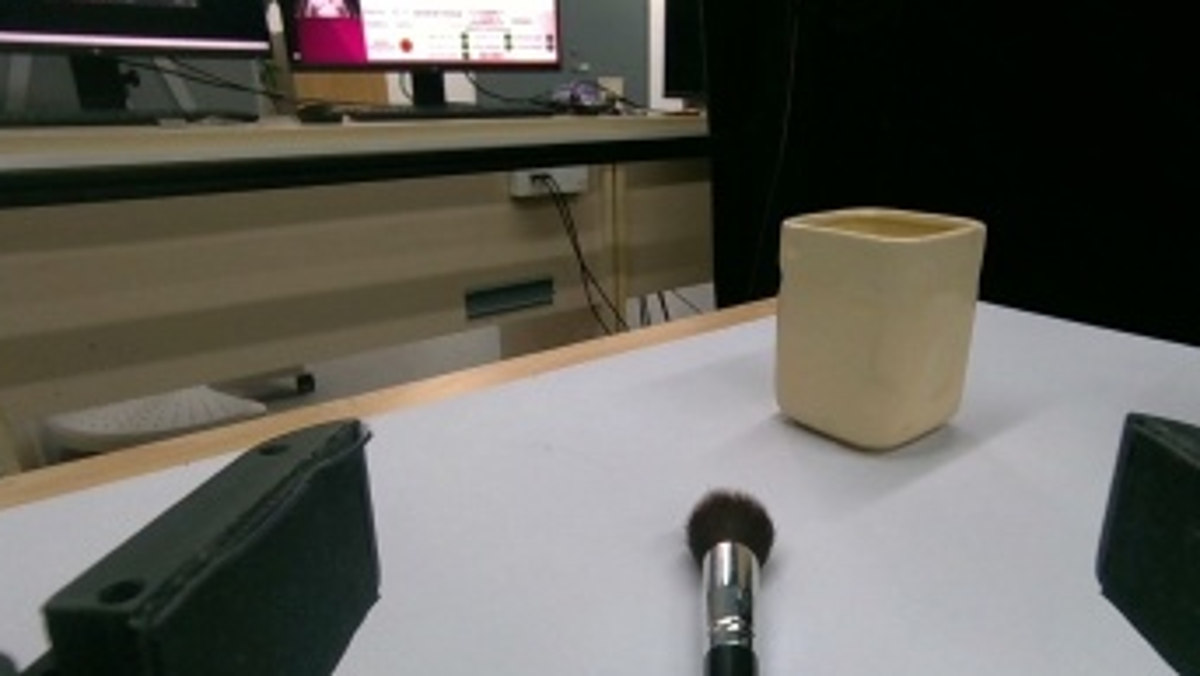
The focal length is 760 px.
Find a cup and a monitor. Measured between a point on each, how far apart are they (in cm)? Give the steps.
Cup: at (879, 295), depth ≈ 35.2 cm
Monitor: at (421, 26), depth ≈ 166.3 cm
Offset across the image ≈ 99.1 cm
Depth offset = 166.3 − 35.2 = 131.1 cm
Distance = √(offset across the image² + depth offset²) = √(99.1² + 131.1²) = 164.3 cm
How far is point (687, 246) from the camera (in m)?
1.85
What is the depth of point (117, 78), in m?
1.49
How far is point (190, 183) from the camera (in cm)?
96.1
